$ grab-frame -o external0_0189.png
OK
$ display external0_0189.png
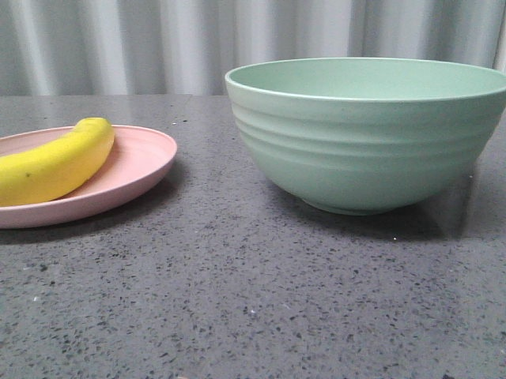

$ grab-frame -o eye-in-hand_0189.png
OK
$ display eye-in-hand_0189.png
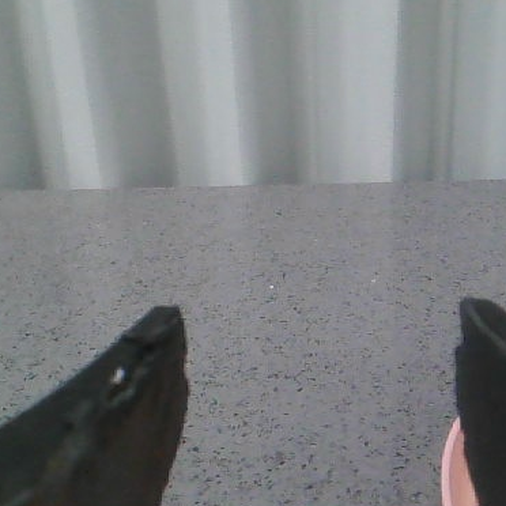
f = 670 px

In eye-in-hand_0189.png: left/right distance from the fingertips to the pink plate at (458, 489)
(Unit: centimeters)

6.1 right

